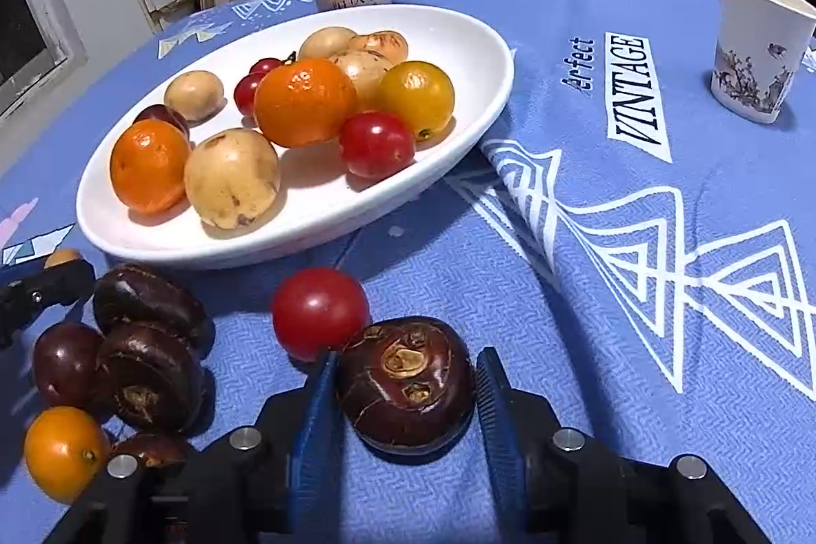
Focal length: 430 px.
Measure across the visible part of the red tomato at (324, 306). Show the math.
Real size: about 3.2 cm
Edges: (273, 330), (363, 290)
Apparent size = sqrt((363 - 273)^2 + (330 - 290)^2) = 98 px
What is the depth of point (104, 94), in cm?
40.1
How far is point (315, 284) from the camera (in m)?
0.129
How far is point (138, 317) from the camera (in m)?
0.123
